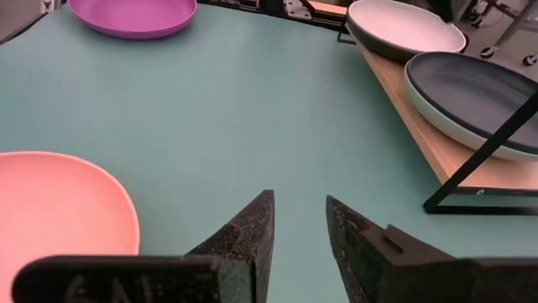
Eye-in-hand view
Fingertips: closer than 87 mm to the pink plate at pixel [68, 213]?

no

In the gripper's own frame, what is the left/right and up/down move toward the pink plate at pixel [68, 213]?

170 mm to the left, 63 mm down

